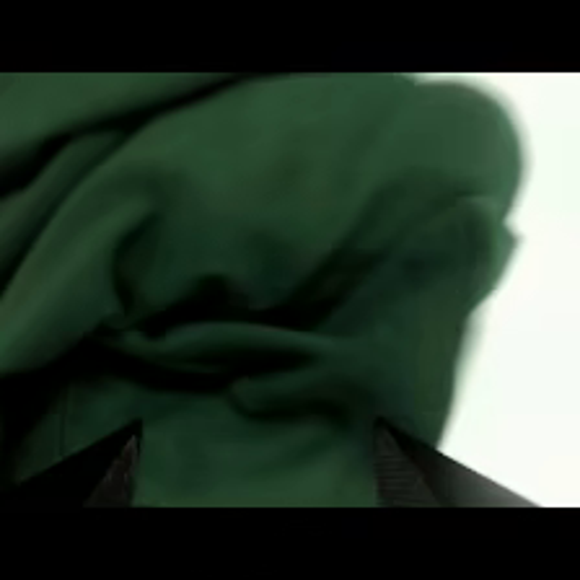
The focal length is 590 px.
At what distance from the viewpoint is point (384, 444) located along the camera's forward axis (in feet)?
0.592

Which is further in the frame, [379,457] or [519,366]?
[519,366]

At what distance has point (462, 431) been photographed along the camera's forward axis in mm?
259

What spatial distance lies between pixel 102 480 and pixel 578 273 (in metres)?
0.215

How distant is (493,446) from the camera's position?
0.852 feet

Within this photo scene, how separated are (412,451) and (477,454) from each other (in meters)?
0.110

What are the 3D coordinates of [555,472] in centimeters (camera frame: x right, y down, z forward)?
(13.3, 6.6, 26.0)

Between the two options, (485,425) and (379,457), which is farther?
(485,425)

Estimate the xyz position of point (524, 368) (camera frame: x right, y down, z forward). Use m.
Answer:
(0.118, 0.020, 0.258)

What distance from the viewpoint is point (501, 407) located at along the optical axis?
0.259 m

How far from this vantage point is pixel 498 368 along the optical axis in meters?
0.258

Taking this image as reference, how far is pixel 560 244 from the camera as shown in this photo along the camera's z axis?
0.837 ft

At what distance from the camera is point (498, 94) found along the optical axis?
25.2 cm

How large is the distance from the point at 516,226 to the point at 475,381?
6.9cm

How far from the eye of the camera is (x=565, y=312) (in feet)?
0.841

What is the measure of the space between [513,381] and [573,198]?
82 mm

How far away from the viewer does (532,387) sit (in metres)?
0.258

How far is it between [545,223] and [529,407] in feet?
0.261

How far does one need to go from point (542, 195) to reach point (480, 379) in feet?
0.272

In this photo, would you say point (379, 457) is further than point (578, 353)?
No

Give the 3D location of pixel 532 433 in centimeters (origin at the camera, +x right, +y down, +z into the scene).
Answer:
(12.2, 4.9, 25.9)
